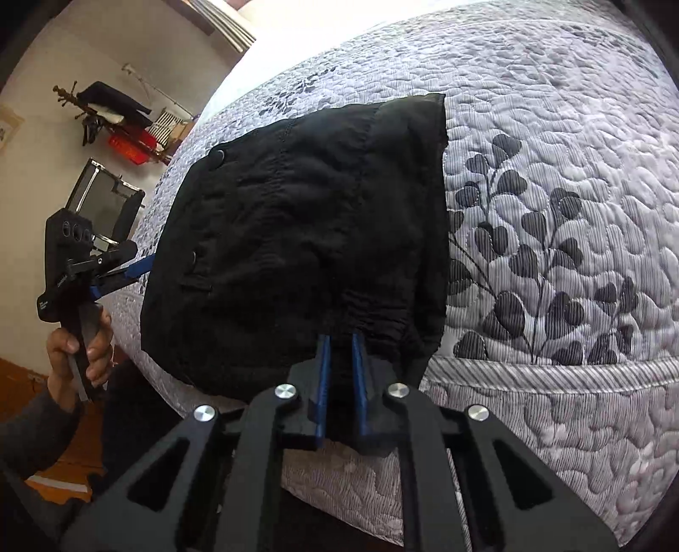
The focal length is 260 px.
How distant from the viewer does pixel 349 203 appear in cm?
12.5

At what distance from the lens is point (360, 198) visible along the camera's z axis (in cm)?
12.2

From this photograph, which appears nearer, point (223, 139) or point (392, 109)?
point (392, 109)

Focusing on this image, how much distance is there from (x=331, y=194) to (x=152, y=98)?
2882mm

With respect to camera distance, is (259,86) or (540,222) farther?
(259,86)

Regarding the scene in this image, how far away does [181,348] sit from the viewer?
17.0cm

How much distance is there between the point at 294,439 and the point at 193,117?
299.4cm

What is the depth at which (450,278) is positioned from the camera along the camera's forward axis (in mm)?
152

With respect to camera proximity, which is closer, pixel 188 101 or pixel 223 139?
pixel 223 139

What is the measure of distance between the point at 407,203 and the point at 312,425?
0.338ft

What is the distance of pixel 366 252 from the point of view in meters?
0.121

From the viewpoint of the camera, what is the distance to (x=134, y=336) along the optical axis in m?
0.399

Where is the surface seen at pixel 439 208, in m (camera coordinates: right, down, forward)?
(0.052, -0.036, 0.127)

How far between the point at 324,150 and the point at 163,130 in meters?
2.620

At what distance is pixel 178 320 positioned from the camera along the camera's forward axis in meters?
0.168

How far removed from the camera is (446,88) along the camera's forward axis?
192 mm

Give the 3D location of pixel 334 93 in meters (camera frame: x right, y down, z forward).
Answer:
(-0.009, -0.260, 0.300)

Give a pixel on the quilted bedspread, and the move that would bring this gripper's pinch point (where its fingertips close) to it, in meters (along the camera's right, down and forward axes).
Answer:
[551, 212], offset (0.129, -0.077, -0.012)
